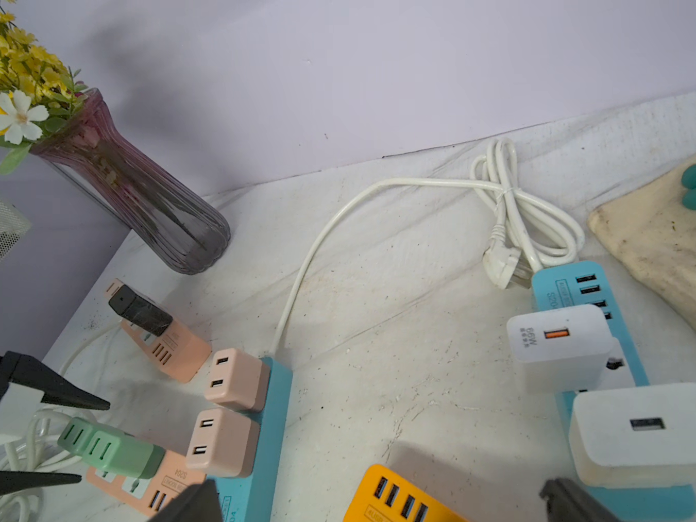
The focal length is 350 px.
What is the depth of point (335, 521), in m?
0.27
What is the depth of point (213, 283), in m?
0.49
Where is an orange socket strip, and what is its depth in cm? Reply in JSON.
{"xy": [390, 505], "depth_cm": 22.9}
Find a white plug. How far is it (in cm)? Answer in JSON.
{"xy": [562, 342], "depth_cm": 19.0}
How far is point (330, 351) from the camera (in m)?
0.35
